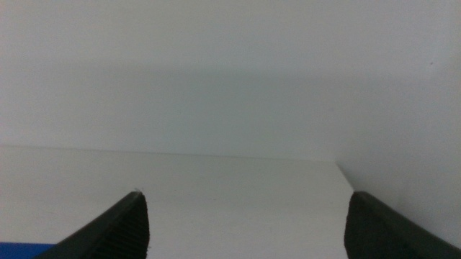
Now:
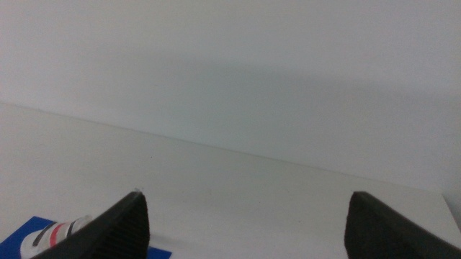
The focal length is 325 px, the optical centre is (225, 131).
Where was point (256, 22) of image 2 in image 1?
[142, 25]
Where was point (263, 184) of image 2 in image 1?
[172, 175]
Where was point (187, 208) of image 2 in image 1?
[94, 207]
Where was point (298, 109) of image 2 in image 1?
[195, 103]
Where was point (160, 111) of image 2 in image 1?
[58, 125]
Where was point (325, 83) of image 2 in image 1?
[214, 75]
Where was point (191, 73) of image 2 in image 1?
[85, 80]
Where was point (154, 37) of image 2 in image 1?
[41, 48]
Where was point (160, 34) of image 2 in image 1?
[48, 44]
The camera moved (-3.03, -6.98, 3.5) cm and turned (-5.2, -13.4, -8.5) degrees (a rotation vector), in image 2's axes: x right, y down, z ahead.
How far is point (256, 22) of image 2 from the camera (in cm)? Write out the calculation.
Same point in image 1: (142, 25)
Lens distortion: small
Corrected for the turn = (142, 25) rotated by (5.2, 13.4, 8.5) degrees = (237, -11)
Shift in y = -11 - 22 = -33 px
Pixels from centre = -11 - 131 = -142 px
Depth = (focal length × move down - pixels from centre × move ahead) / shift = (325 × (-6.98) - (-142) × 3.5) / (-33) = (-2268.5 - (-497)) / (-33) = -1771.5 / (-33) = 53.7 cm
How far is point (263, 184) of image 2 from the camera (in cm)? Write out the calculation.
Same point in image 1: (172, 175)
Lens distortion: small
Corrected for the turn = (172, 175) rotated by (5.2, 13.4, 8.5) degrees = (245, 142)
Shift in y = 142 - 184 = -42 px
Pixels from centre = 142 - 131 = 11 px
Depth = (focal length × move down - pixels from centre × move ahead) / shift = (325 × (-6.98) - 11 × 3.5) / (-42) = (-2268.5 - 38.5) / (-42) = -2307 / (-42) = 54.9 cm
